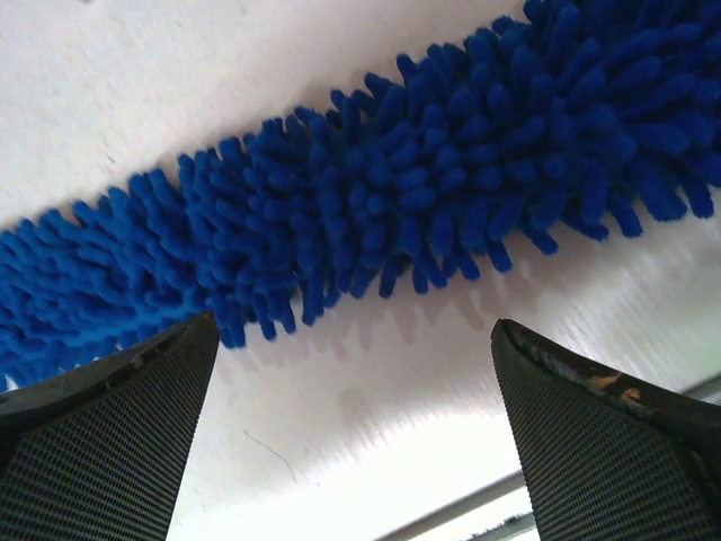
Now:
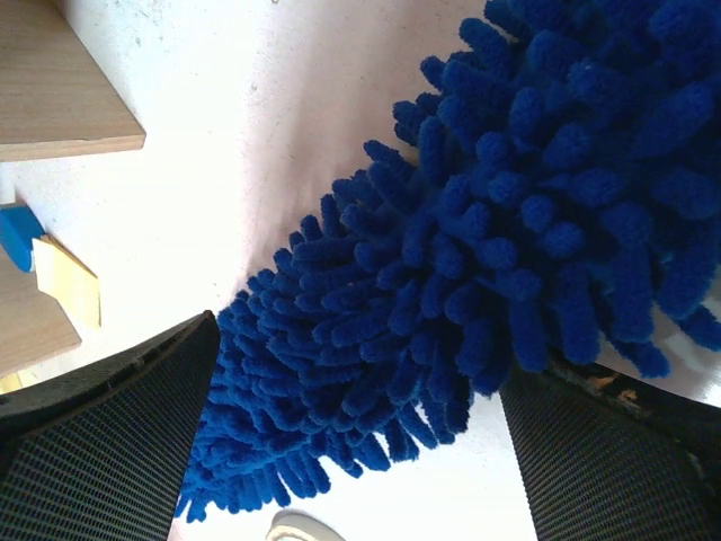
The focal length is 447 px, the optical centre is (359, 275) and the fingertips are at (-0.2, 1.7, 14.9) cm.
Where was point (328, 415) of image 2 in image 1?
[234, 274]
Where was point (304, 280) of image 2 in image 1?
[256, 161]
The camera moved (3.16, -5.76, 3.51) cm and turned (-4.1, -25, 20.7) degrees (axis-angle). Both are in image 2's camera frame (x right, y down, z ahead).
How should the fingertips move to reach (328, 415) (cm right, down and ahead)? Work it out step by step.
In image 1: (234, 274)
Lens distortion: small
With the camera's turn undone = (234, 274) rotated by (4.1, 25, -20.7) degrees = (430, 251)
Parallax in y = 251 - 415 = -164 px
Pixels from centre = 251 - 275 = -24 px
Depth = (focal length * move down - pixels from centre * move ahead) / parallax = (447 * (-5.76) - (-24) * 3.51) / (-164) = (-2574.72 - (-84.24)) / (-164) = -2490.48 / (-164) = 15.2 cm
Right of the camera = (x - centre x) * depth / focal length = (328 - 359) * 15.2 / 447 = -1.1 cm
Down from the camera = (y - centre y) * depth / focal length = (415 - 275) * 15.2 / 447 = 4.8 cm
From the fingertips = (right, down, depth) - fingertips = (-1.1, 4.8, 15.2) - (-0.2, 1.7, 14.9) = (-0.9, 3.1, 0.3) cm
If I closed now, would that point be between the fingertips? no
